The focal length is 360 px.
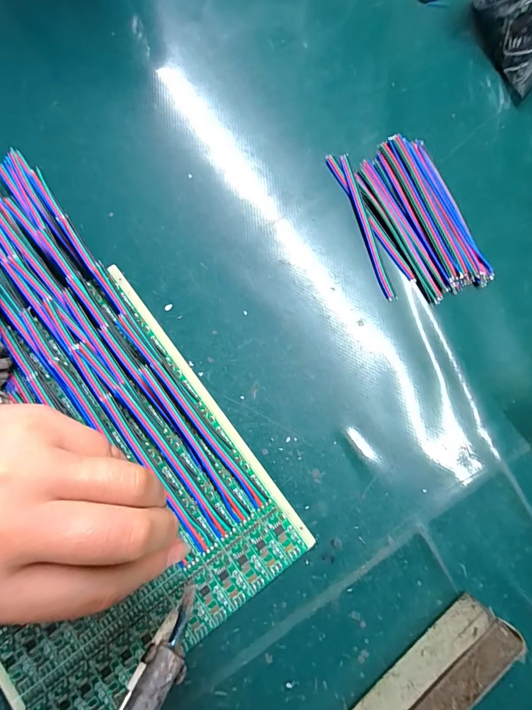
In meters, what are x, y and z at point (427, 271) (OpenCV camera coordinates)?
(0.098, -0.051, 0.220)

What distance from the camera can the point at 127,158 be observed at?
23.7 cm

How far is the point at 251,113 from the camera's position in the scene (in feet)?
0.788

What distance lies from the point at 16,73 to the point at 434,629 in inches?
16.75

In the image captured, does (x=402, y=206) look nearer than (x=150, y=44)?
Yes

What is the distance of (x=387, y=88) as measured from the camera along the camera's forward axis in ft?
0.802

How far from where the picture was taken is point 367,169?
23.2 cm

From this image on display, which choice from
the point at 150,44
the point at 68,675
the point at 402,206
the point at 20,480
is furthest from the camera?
the point at 150,44

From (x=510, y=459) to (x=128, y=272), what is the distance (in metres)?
0.246

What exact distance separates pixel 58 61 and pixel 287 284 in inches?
9.02

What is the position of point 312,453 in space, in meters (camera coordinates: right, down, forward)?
(0.026, 0.055, 0.203)

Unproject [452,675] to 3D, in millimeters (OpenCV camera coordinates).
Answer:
(82, 142, 160)

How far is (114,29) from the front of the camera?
25.5 cm

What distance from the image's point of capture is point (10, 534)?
11.9 cm

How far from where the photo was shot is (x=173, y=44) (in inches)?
9.93

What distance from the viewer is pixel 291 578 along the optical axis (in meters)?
0.192

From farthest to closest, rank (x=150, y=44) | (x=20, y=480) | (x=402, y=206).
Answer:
(x=150, y=44), (x=402, y=206), (x=20, y=480)

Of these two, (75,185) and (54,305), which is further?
(75,185)

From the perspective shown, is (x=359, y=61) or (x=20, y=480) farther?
(x=359, y=61)

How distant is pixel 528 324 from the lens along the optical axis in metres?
0.216

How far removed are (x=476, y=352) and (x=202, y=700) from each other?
0.236 metres

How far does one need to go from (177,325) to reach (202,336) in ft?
0.054

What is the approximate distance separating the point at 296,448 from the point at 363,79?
24.9cm
